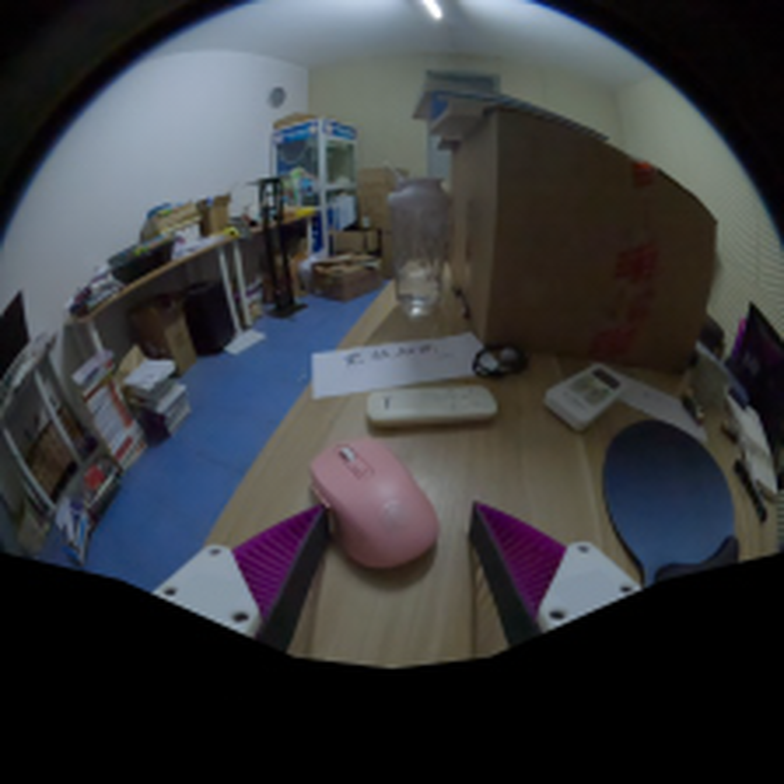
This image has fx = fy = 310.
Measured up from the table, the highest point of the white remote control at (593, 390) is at 2 centimeters.
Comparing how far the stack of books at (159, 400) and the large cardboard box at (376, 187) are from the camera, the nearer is the stack of books.
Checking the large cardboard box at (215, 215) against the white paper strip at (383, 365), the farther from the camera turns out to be the large cardboard box.
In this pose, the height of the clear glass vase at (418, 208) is 21 centimeters.
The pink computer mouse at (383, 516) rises 4 centimeters from the table.
